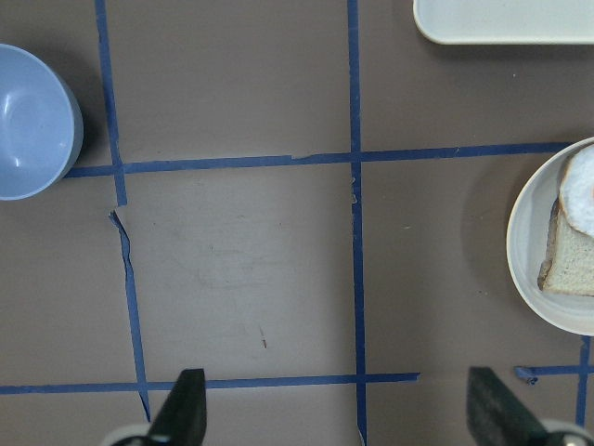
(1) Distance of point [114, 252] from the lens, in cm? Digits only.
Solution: 45.3
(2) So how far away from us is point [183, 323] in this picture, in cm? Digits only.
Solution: 46.5
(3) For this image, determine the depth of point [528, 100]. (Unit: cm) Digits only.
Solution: 42.1
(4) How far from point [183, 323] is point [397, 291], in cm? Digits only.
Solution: 23.2
